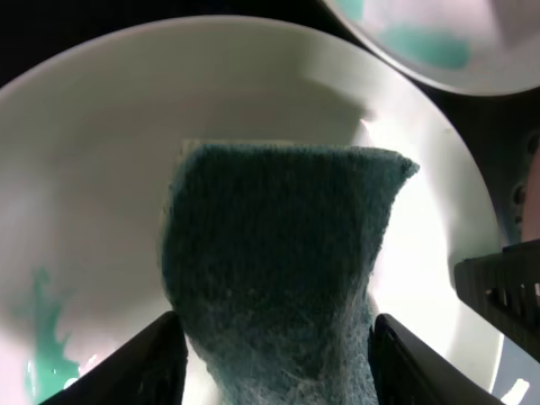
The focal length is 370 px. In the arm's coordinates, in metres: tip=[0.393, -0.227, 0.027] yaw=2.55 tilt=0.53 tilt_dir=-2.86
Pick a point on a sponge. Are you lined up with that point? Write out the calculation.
Sponge: pixel (276, 259)
Going straight down, the gripper lands at: (247, 301)
Gap right in the image ≈ -0.004 m
Gap up in the image ≈ 0.022 m
Image right, in the arm's axes = (cos(yaw), sin(yaw)) = (cos(2.55), sin(2.55)) = (-0.830, 0.558)
Image up, in the arm's axes = (-sin(yaw), cos(yaw)) = (-0.558, -0.830)
Move = gap right · image right + gap up · image up = -0.004 · (-0.830, 0.558) + 0.022 · (-0.558, -0.830) = (-0.009, -0.020) m
Target = tip + move = (0.393, -0.227) + (-0.009, -0.020) = (0.384, -0.247) m
Distance to move = √((-0.009)² + (-0.020)²) = 0.022 m
Lined up (within 0.02 m)? 0.022 ≥ 0.02, so no
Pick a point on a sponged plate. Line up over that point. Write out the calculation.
Sponged plate: pixel (62, 203)
Going straight down, the gripper lands at: (247, 301)
Gap right in the image ≈ -0.053 m
Gap up in the image ≈ 0.033 m
Image right, in the arm's axes = (cos(yaw), sin(yaw)) = (cos(2.55), sin(2.55)) = (-0.830, 0.558)
Image up, in the arm's axes = (-sin(yaw), cos(yaw)) = (-0.558, -0.830)
Move = gap right · image right + gap up · image up = -0.053 · (-0.830, 0.558) + 0.033 · (-0.558, -0.830) = (0.026, -0.057) m
Target = tip + move = (0.393, -0.227) + (0.026, -0.057) = (0.419, -0.284) m
Distance to move = √(0.026² + (-0.057)²) = 0.063 m
Lined up before moving (within 0.02 m)? 0.063 ≥ 0.02, so no
